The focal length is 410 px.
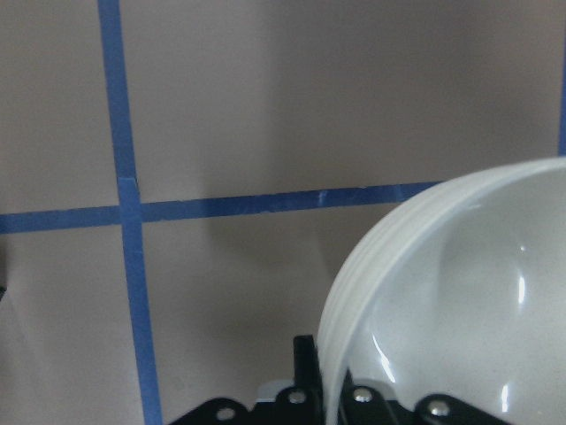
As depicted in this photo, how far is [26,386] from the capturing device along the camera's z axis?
0.734 ft

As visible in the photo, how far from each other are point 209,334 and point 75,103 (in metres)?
0.141

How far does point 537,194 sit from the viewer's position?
0.170 meters

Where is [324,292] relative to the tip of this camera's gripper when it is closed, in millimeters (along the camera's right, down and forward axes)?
(9, -12, 73)

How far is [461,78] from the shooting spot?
228 millimetres

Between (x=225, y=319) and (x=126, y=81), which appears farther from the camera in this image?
(x=225, y=319)

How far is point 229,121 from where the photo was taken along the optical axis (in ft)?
0.708

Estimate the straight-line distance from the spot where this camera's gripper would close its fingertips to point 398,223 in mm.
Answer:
63

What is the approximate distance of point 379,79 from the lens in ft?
0.728

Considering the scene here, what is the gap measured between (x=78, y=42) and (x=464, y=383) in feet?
0.844

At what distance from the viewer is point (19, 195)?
208mm

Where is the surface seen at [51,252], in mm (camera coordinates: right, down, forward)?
(-123, 21, 213)

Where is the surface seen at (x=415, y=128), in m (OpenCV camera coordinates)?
(0.072, -0.046, 0.229)

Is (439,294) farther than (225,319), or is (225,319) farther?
(225,319)

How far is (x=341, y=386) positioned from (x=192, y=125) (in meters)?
0.149

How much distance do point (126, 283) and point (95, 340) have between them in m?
0.037

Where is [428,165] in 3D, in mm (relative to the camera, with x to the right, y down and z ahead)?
(81, -27, 233)

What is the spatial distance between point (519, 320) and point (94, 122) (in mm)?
237

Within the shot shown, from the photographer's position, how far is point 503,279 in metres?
0.205

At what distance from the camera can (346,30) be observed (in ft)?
0.707

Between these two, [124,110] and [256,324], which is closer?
[124,110]

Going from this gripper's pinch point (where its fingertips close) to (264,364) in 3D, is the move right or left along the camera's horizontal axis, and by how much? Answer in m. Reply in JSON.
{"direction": "left", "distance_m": 0.025}

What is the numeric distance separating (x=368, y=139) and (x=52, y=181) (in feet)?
0.550

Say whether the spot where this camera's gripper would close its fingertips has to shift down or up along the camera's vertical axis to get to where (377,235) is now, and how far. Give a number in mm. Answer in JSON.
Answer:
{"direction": "up", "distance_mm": 50}

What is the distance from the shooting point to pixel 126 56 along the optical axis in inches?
8.07
